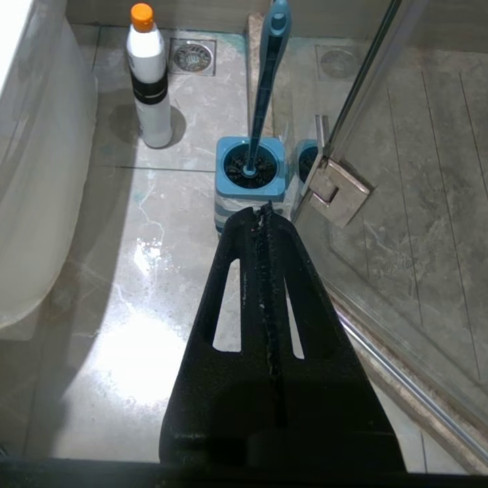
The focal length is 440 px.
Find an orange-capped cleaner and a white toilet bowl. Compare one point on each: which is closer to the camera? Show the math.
Orange-capped cleaner: at (149, 78), depth ~ 68.5 cm
White toilet bowl: at (3, 169), depth ~ 41.2 cm
Comparison: 41.2 < 68.5
Closer: white toilet bowl
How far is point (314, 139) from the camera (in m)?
0.485
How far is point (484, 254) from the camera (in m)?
0.412
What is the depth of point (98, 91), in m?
0.888
